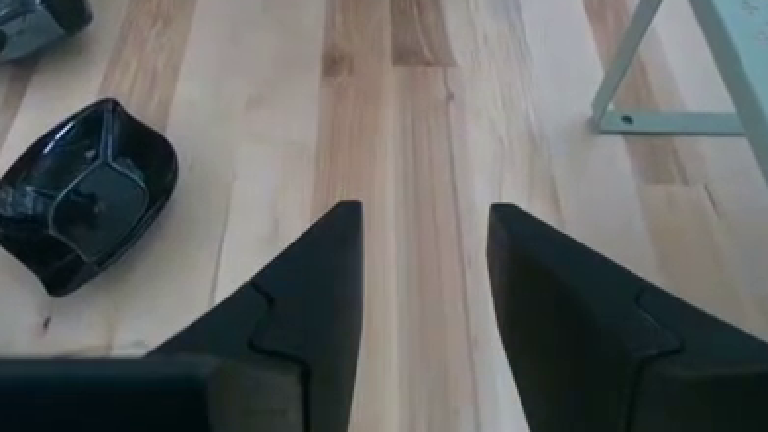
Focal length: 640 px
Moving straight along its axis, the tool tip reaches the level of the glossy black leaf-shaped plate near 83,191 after 20.5 cm.
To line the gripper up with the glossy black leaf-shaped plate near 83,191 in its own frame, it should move 16.0 cm to the left and 9.6 cm down.
